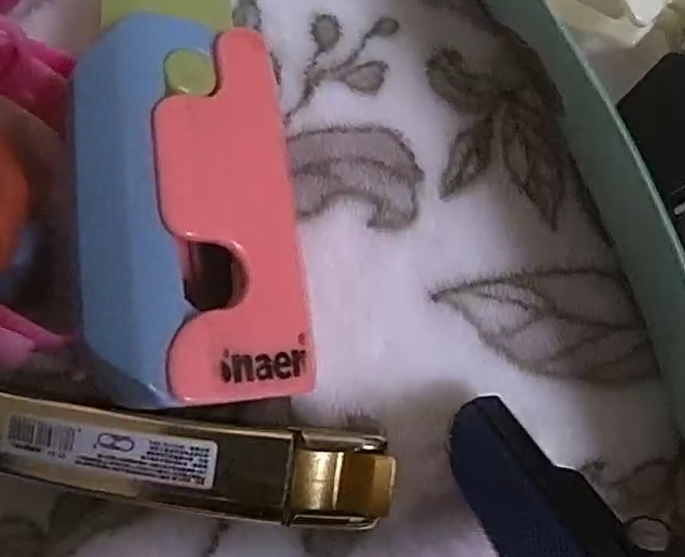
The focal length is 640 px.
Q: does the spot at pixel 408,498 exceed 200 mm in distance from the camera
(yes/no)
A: No
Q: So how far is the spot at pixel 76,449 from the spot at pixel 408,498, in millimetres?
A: Best guess: 63 mm.
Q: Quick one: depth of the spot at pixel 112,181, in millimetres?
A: Its depth is about 94 mm.
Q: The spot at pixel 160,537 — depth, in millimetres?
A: Its depth is about 113 mm.
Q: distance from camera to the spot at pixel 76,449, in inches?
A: It's 3.8 in away.
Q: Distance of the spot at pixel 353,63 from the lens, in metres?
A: Depth: 0.134 m.
